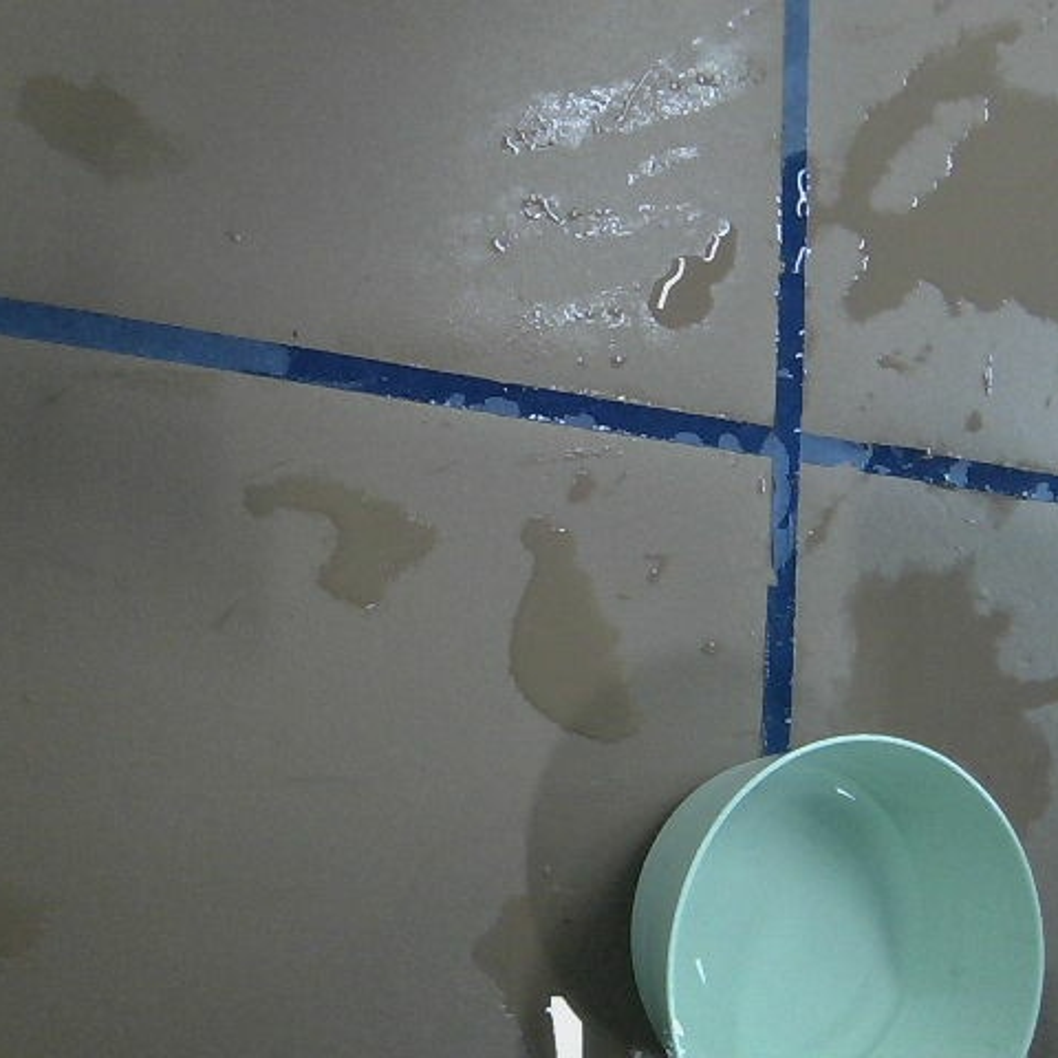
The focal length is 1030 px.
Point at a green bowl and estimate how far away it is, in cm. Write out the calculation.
Position in the image: (834, 904)
Opposite edges: (638, 897), (1037, 897)
Size in the image = 1037 - 638 = 399 px
True size ≈ 11.7 cm
Distance = focal length × true size / size in the image = 1030 × 11.7 / 399 = 30.2 cm
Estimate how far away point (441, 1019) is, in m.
0.280
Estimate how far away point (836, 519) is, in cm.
33.3
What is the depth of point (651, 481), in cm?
31.4
